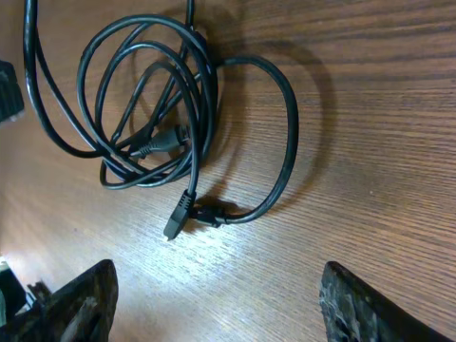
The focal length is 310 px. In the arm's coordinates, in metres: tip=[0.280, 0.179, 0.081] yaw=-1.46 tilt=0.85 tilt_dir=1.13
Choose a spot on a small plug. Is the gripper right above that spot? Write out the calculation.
Small plug: at (180, 215)
Going straight down, the gripper lands at: (342, 233)
Offset right in the picture ~ -0.113 m
Offset up in the picture ~ -0.002 m
Picture right, in the arm's axes = (cos(yaw), sin(yaw)) = (cos(-1.46), sin(-1.46)) = (0.111, -0.994)
Picture up, in the arm's axes = (-sin(yaw), cos(yaw)) = (0.994, 0.111)
Move = offset right * picture right + offset up * picture up = -0.113 * (0.111, -0.994) + (-0.002) * (0.994, 0.111) = (-0.015, 0.112) m
Goal = tip + move = (0.280, 0.179) + (-0.015, 0.112) = (0.265, 0.291) m
Length of the move = sqrt((-0.015)**2 + 0.112**2) = 0.113 m
Lined up (within 0.02 m)? 0.113 >= 0.02, so no
